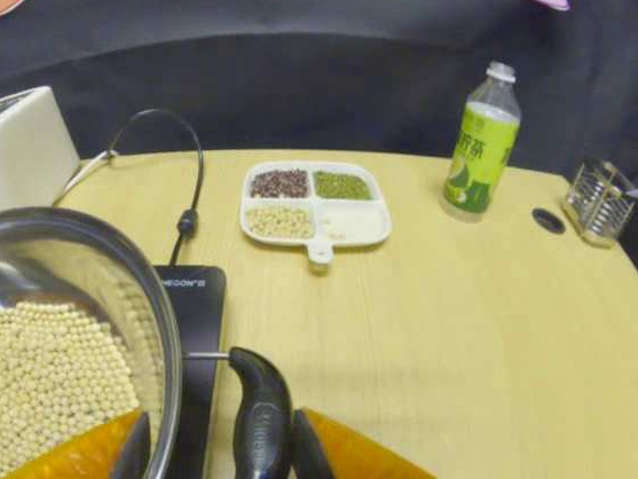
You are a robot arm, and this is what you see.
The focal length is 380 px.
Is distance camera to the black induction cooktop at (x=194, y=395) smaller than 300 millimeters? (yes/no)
Yes
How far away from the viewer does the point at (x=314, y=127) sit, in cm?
Its depth is about 61.2 centimeters.
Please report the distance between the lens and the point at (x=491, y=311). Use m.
About 0.326 meters from the camera.
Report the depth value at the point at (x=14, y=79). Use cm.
Roughly 41.5 centimeters from the viewpoint.
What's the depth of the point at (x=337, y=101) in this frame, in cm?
About 58.4 centimeters from the camera.
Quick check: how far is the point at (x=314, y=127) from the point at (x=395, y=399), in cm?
About 50.7 centimeters apart.
